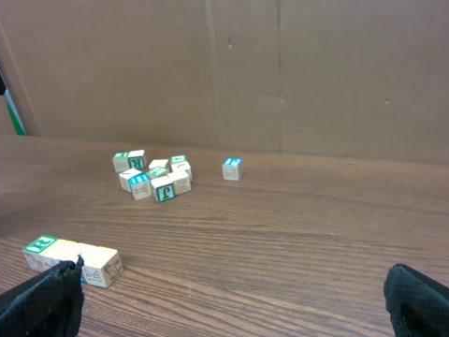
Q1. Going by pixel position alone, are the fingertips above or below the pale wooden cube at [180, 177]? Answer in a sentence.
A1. The fingertips appear below the pale wooden cube at [180, 177] in the photo.

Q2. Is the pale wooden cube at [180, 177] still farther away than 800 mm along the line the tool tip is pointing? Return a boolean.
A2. false

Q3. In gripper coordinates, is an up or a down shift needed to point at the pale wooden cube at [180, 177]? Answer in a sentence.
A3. Move down.

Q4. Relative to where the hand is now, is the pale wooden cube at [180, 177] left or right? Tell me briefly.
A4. Left, judging by the image.

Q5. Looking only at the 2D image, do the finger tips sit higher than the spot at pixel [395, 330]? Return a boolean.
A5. True.

